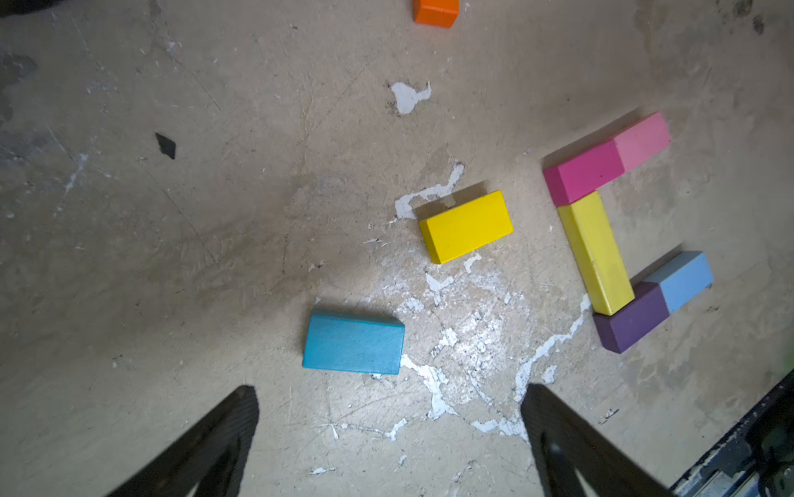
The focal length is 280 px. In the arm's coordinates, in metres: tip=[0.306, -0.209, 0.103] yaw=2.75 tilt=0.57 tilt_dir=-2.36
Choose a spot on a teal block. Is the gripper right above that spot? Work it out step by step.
Teal block: pixel (352, 342)
Going straight down, the gripper lands at: (364, 340)
Error right in the image ≈ -0.007 m
Error up in the image ≈ -0.001 m
Image right, in the arm's axes = (cos(yaw), sin(yaw)) = (cos(2.75), sin(2.75)) = (-0.924, 0.382)
Image up, in the arm's axes = (-sin(yaw), cos(yaw)) = (-0.382, -0.924)
Move = error right · image right + error up · image up = -0.007 · (-0.924, 0.382) + (-0.001) · (-0.382, -0.924) = (0.007, -0.002) m
New position = tip + move = (0.306, -0.209) + (0.007, -0.002) = (0.313, -0.211) m
Distance to move = √(0.007² + (-0.002)²) = 0.007 m
Lined up (within 0.02 m)? 0.007 < 0.02, so yes
